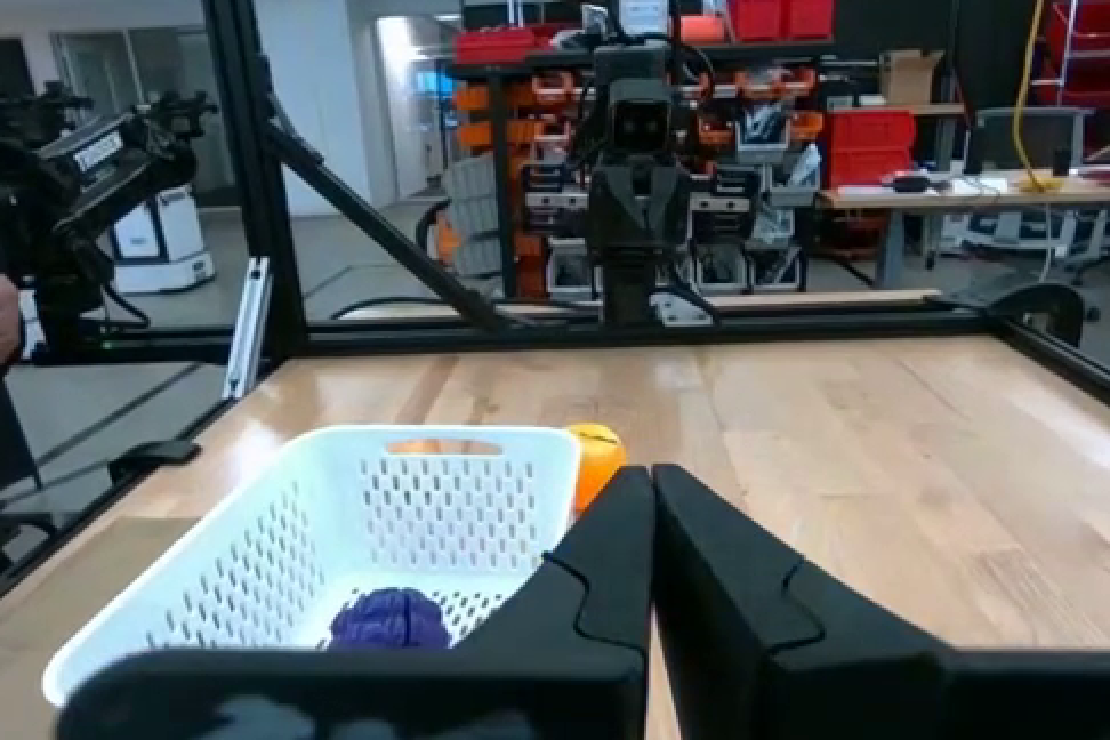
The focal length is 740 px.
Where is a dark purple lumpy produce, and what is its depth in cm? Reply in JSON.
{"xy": [396, 617], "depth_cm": 29.7}
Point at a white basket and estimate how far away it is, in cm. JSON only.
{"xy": [359, 517], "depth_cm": 38.9}
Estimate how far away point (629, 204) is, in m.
0.535
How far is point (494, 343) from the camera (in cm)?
75.4
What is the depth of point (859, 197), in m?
2.135
